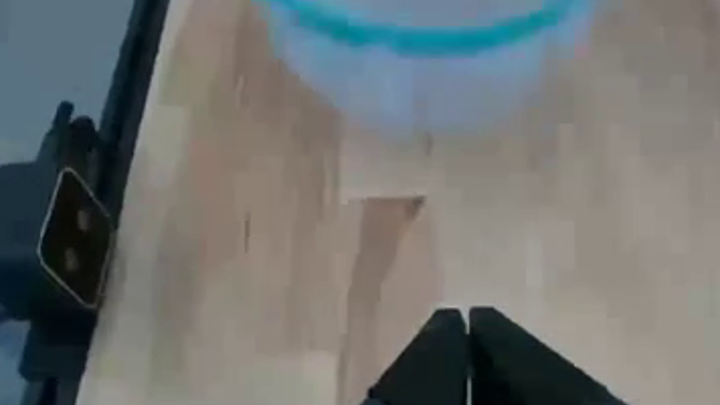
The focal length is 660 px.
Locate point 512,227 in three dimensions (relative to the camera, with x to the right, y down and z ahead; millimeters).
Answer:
(67, 11, 284)

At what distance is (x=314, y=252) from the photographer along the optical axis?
281mm

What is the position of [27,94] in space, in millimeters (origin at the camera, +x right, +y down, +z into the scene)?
(-687, -223, 1428)

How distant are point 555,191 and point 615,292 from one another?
0.182ft

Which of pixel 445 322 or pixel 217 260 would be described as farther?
pixel 217 260

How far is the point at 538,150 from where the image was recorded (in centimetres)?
30.9

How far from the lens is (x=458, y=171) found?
303mm

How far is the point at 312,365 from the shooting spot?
25.1 centimetres

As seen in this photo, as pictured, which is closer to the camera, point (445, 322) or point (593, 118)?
point (445, 322)

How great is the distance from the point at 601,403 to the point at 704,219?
0.819ft

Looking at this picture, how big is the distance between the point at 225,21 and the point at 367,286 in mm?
182

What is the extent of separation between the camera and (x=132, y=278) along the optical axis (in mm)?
277

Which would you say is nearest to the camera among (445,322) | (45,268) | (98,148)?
(445,322)

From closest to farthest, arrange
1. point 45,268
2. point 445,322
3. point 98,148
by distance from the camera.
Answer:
1. point 445,322
2. point 45,268
3. point 98,148

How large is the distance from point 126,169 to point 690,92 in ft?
0.919

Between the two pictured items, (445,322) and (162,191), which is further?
(162,191)

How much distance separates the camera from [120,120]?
0.329 m

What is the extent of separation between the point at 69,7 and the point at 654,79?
1542mm

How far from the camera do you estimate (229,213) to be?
0.294 meters

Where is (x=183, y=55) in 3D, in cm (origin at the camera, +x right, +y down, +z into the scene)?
(-9.1, -7.6, 35.4)

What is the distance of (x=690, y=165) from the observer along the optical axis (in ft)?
0.985

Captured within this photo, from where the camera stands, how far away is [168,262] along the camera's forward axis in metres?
0.281
